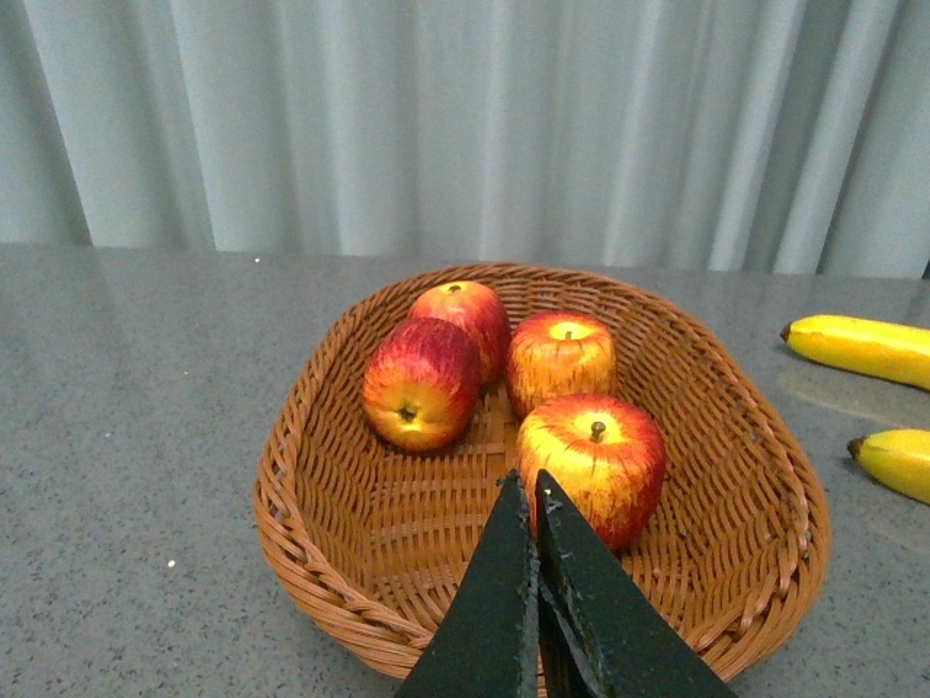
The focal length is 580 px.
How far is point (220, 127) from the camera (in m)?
0.608
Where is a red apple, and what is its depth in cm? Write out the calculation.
Position in the image: (563, 355)
Endpoints: (506, 371), (613, 343)
Span in pixels = sqrt((613 - 506)^2 + (371 - 343)^2) = 111 px
Actual span ≈ 6.4 cm
Depth = focal length * actual span / span in pixels = 580 * 6.4 / 111 = 33.4 cm
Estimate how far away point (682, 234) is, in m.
0.670
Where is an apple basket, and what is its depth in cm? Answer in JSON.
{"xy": [369, 527], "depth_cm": 28.6}
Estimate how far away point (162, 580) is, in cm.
27.0
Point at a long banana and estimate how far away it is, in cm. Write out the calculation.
Position in the image: (874, 348)
Endpoints: (853, 370), (865, 319)
Span in pixels = sqrt((865 - 853)^2 + (370 - 319)^2) = 52 px
Actual span ≈ 4.1 cm
Depth = focal length * actual span / span in pixels = 580 * 4.1 / 52 = 45.7 cm
